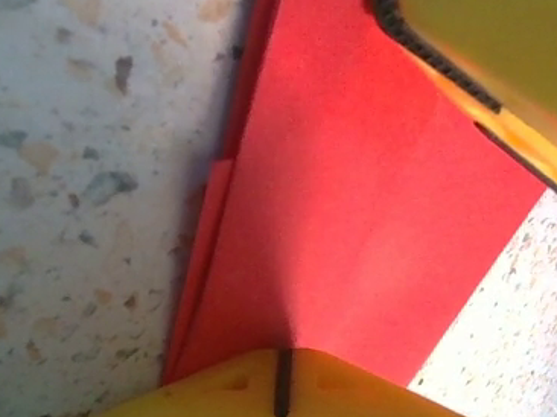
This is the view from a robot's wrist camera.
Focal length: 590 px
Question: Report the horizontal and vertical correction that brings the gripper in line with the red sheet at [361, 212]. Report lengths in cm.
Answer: Right 1.2 cm / up 2.7 cm.

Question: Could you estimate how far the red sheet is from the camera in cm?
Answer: Approx. 8.8 cm.

